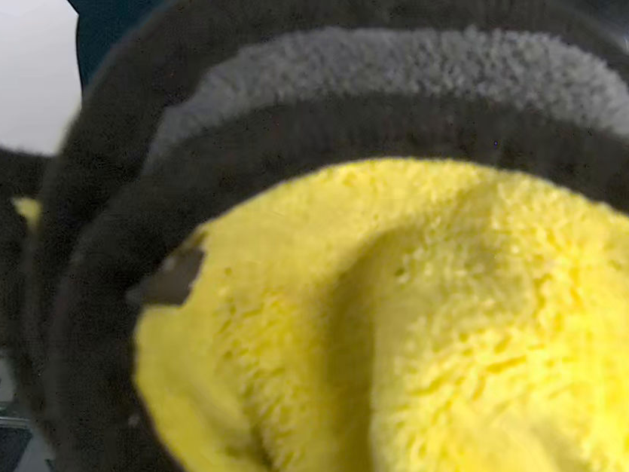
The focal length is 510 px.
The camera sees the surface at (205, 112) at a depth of 70 mm.
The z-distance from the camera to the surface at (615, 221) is 54 mm.
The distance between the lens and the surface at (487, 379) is 56 mm.
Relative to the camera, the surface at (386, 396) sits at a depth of 61 mm.
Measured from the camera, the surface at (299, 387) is 75 mm away.
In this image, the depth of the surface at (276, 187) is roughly 67 mm.
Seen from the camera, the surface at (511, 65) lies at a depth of 59 mm.
